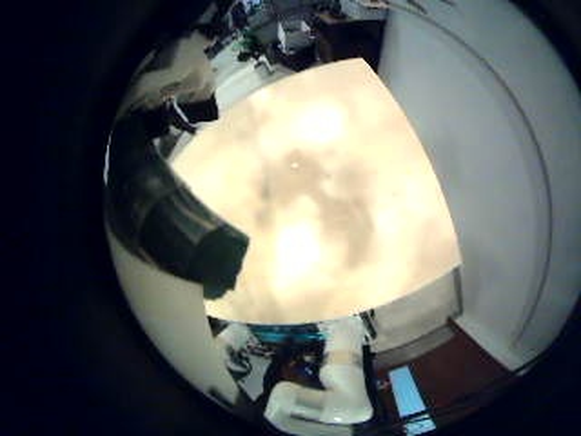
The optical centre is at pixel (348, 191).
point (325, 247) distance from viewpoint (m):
0.29
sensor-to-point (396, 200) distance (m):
0.31
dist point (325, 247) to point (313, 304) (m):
0.16
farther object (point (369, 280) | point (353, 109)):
point (353, 109)
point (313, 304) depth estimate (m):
0.27
